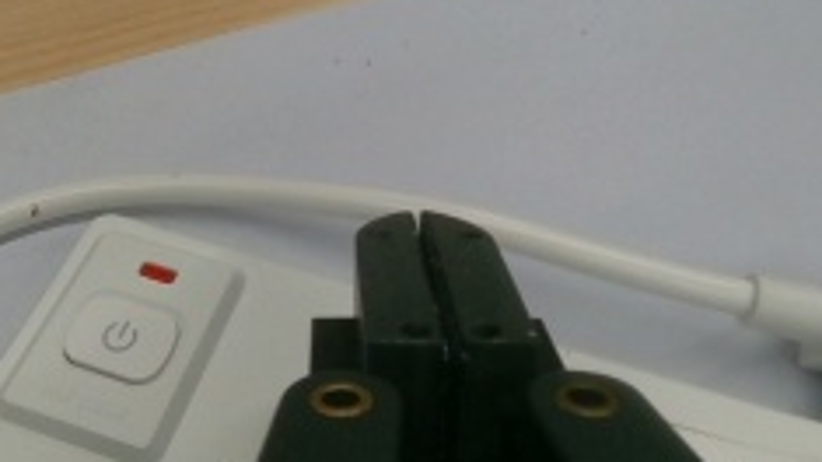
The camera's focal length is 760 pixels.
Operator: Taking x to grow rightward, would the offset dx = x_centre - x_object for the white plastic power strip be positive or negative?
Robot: positive
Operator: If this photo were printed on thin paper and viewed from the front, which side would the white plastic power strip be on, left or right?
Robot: left
